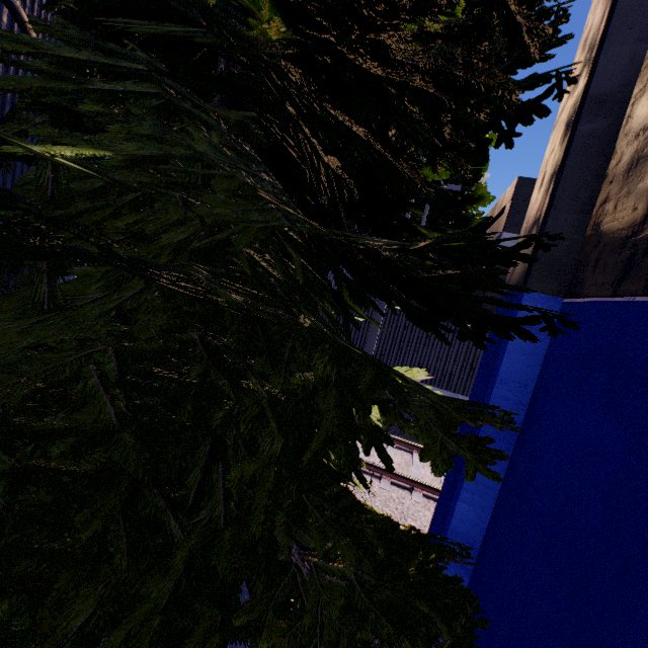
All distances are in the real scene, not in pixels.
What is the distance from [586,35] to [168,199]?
601 cm

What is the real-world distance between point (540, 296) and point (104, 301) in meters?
4.79

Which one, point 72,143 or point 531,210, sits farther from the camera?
point 531,210

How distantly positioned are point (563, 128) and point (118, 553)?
21.1 feet

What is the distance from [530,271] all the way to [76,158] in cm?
540

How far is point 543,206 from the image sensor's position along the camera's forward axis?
426 centimetres

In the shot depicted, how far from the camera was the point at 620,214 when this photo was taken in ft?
11.0

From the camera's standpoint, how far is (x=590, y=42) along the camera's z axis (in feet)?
13.7

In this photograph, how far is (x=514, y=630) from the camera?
317cm

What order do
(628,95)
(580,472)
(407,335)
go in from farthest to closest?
(407,335)
(628,95)
(580,472)

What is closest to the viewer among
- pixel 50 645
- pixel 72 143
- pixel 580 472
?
pixel 72 143

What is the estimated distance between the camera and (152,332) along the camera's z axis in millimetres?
2377

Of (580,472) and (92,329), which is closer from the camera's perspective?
(92,329)

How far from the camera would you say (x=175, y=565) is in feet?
7.08

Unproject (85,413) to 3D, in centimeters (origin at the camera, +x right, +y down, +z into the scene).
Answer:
(-104, 39, 141)

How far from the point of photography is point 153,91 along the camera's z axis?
93.6 inches

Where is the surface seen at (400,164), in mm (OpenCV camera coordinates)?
(457, -953, 1936)

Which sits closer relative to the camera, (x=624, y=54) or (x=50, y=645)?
(x=50, y=645)

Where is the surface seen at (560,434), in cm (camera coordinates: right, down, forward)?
(243, 114, 332)

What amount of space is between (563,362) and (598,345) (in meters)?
0.63

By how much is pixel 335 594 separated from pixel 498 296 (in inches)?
604

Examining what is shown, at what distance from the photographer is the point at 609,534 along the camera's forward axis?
235 cm

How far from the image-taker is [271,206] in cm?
304
